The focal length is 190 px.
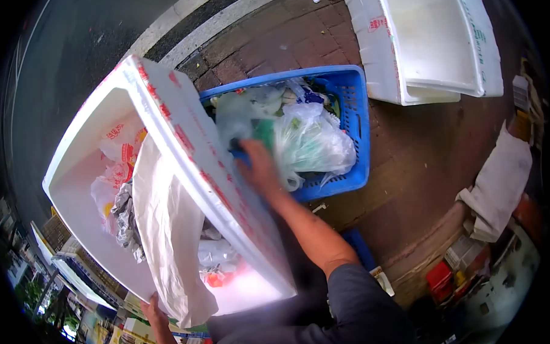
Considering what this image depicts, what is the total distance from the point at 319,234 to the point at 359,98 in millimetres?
413

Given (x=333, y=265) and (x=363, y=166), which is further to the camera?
(x=363, y=166)

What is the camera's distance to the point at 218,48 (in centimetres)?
69.0

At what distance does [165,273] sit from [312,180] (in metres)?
0.58

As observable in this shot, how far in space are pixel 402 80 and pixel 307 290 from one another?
790 mm

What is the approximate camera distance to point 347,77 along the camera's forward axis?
0.56m

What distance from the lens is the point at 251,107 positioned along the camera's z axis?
2.201 ft

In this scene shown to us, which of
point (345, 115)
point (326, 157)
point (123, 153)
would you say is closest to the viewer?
point (123, 153)

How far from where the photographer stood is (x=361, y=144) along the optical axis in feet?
1.91

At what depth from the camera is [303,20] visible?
2.143ft

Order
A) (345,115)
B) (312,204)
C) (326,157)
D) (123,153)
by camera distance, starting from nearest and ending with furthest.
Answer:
(123,153) → (326,157) → (345,115) → (312,204)

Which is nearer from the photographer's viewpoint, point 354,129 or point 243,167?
point 243,167

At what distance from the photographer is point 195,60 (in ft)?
2.31

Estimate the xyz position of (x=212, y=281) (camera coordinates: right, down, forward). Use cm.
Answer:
(-18.2, 32.7, 46.0)

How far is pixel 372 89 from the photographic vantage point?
0.73 meters

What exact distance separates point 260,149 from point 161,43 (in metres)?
0.94

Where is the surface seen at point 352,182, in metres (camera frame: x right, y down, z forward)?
(0.273, 0.037, 0.618)

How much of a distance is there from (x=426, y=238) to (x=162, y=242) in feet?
6.35

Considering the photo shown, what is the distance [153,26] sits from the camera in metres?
0.65

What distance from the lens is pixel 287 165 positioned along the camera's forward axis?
1.908 ft

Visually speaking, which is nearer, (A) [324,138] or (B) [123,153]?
(B) [123,153]

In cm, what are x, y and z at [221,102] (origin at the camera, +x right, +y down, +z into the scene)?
(-18.4, -24.1, 59.5)

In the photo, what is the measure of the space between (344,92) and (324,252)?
54.4 cm
